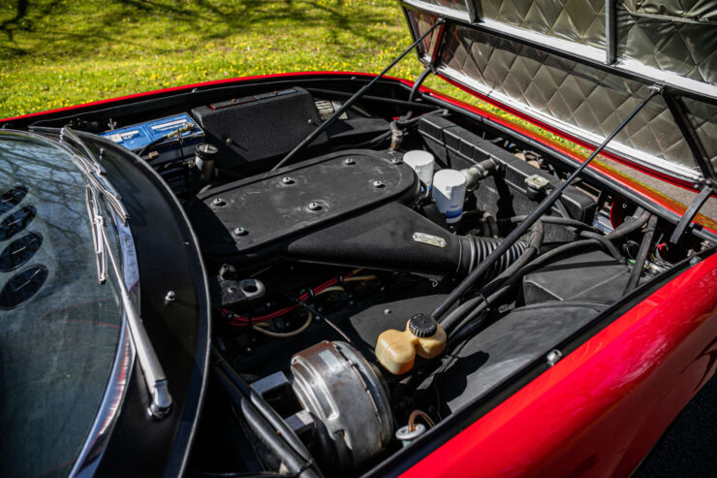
How far is the black engine cover from me, looking through this camera (m)? Answer in JSON.
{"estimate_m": 1.45}
I'm curious how long the blue battery is. [m] Answer in JSON.
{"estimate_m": 0.27}
